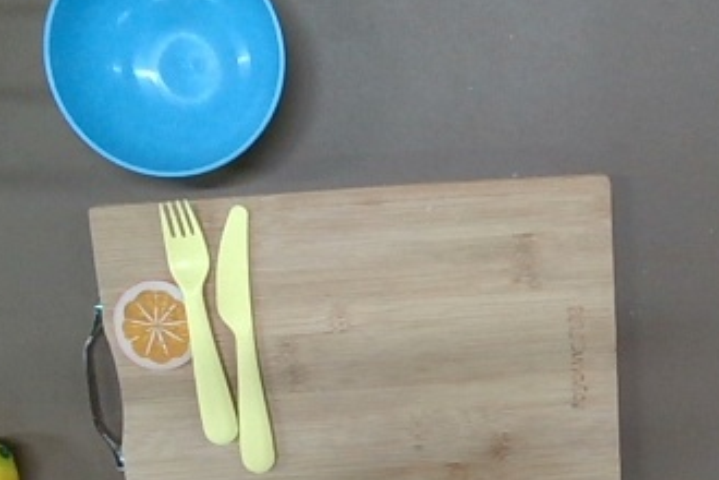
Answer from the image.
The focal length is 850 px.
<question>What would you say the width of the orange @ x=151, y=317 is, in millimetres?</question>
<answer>46</answer>
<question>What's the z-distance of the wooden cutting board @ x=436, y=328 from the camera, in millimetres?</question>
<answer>545</answer>
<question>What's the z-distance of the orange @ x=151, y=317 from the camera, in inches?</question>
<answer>21.0</answer>
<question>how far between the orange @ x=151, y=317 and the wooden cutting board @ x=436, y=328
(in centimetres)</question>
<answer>18.1</answer>
